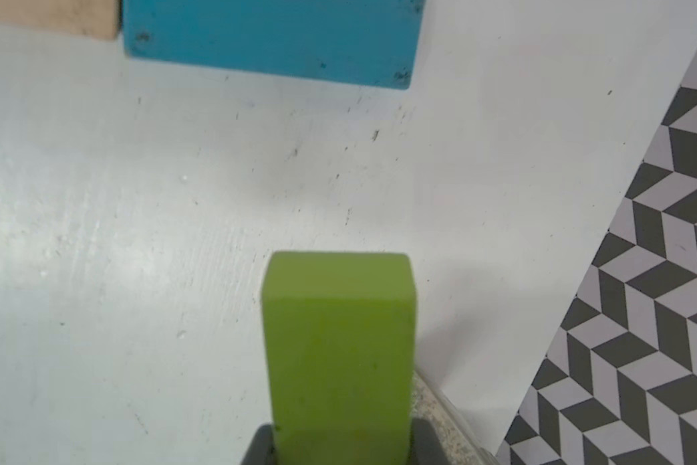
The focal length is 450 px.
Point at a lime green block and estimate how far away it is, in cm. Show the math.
Position in the image: (326, 427)
Edges: (272, 416), (409, 416)
Span in pixels = 409 - 272 = 137 px
Real span ≈ 2.2 cm
Distance from the camera = focal length · real span / span in pixels = 450 · 2.2 / 137 = 7.2 cm
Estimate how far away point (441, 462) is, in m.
0.072
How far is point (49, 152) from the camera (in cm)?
12.8
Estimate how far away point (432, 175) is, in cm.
19.2
